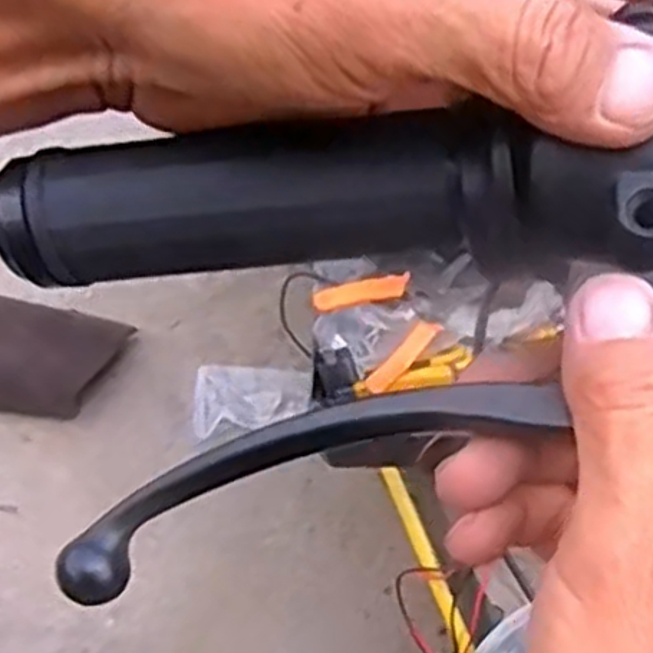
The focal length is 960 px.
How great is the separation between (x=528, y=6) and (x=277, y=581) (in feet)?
3.396

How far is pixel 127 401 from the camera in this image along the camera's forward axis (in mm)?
1333

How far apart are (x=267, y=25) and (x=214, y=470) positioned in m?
0.102

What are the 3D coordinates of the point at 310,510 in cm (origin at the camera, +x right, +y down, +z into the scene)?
(-1.9, 23.2, 120.2)

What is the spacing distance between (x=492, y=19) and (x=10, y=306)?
125.2 cm

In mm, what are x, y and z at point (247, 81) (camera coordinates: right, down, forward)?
(-15, -49, 214)

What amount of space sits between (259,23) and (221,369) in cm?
115.7

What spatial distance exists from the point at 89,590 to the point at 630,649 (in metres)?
0.133

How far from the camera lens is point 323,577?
115.4cm

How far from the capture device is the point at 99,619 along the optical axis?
1.166 metres

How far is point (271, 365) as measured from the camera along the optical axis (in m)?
1.366

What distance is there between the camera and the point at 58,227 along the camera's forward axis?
26.1cm

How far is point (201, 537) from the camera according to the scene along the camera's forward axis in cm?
120.2

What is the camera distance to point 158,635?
1152 mm

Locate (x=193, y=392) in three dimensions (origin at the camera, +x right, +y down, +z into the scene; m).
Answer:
(-0.173, 0.094, 1.330)

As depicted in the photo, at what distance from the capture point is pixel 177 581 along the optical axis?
1.180 m

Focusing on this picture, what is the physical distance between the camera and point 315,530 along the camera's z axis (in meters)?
1.189
